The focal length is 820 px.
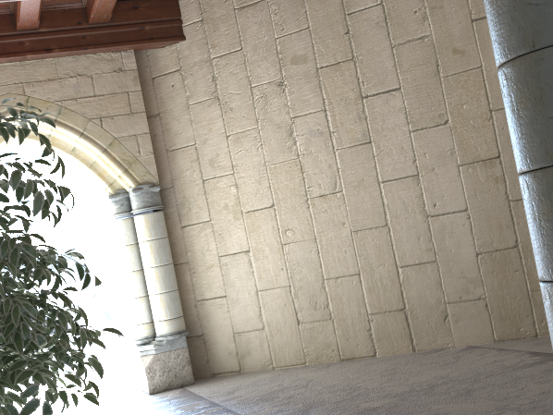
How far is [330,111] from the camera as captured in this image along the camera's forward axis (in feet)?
21.7

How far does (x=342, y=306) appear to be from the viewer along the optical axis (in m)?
6.64

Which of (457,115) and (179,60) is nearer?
(457,115)

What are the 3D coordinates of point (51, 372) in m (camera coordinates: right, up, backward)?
(-0.65, -0.47, -2.32)

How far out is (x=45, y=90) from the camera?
22.5ft

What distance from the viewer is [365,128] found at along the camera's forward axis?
21.3 ft

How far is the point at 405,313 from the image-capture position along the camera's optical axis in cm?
642

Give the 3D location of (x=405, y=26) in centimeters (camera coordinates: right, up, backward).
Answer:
(99, 138, -635)

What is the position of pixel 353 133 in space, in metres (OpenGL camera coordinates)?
(0.61, 0.59, -6.55)

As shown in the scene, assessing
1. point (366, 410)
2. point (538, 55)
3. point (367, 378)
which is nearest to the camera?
point (538, 55)

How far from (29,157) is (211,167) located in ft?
8.22

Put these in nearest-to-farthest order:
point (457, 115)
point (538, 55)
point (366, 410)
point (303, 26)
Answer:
point (538, 55)
point (366, 410)
point (457, 115)
point (303, 26)

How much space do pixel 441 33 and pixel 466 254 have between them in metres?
1.67

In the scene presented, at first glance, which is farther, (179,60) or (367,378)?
(179,60)

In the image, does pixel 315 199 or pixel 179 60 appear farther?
pixel 179 60

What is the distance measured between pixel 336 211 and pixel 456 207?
3.18 feet

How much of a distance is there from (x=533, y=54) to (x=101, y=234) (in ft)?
24.5

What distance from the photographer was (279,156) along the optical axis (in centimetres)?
683

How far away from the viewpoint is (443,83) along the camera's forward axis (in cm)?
624

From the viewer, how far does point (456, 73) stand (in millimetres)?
6195

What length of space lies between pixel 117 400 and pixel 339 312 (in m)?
2.03

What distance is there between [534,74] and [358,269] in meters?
4.98

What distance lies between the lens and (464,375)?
509 cm
